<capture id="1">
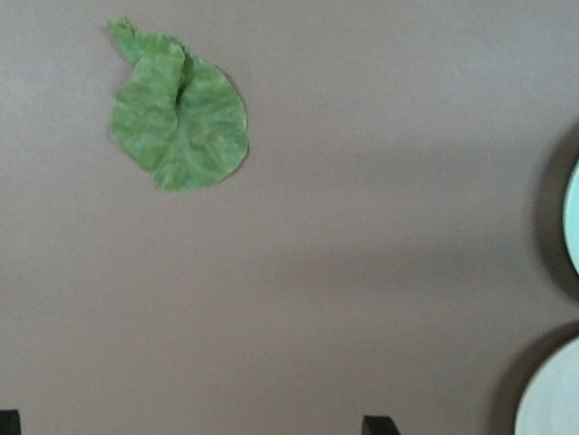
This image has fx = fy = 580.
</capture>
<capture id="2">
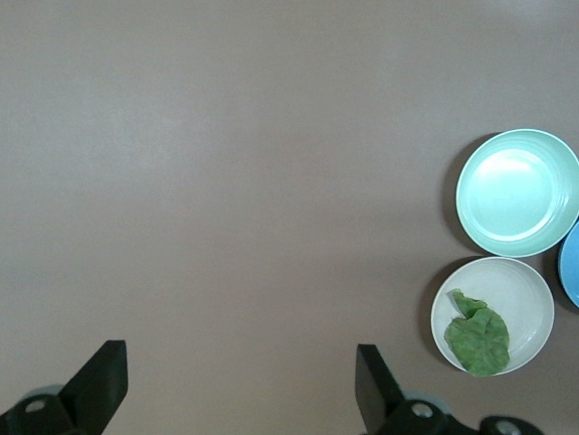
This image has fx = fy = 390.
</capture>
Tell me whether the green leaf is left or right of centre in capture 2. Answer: right
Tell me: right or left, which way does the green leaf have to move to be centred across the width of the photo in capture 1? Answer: right
